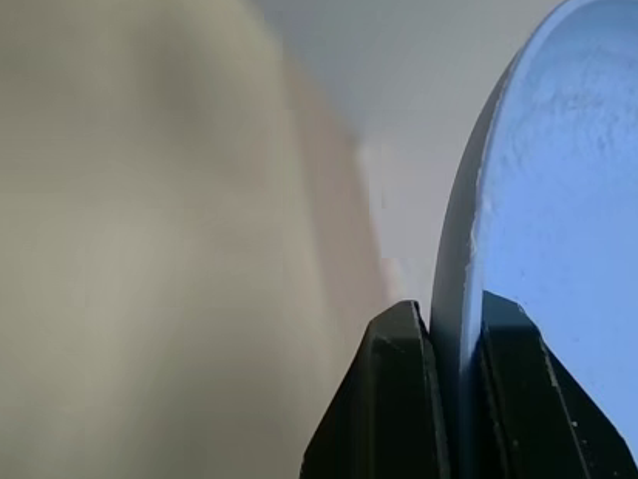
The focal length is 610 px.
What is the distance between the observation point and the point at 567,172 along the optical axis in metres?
0.14

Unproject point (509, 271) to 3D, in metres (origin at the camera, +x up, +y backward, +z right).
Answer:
(-0.006, -0.118, 0.038)

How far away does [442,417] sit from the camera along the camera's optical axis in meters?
0.07

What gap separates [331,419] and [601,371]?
3.38 inches

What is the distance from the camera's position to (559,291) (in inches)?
4.99

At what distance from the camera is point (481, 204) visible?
0.260 ft

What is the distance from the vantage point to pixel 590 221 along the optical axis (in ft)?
0.46

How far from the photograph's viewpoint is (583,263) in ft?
0.44

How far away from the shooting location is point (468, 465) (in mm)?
67

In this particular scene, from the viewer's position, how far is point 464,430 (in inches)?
2.70

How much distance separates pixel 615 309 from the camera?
0.14m

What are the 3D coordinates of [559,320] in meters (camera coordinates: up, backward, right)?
(-0.017, -0.124, 0.051)

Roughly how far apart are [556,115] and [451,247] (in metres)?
0.07

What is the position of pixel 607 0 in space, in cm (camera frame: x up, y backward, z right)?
(5.4, -13.4, 6.5)
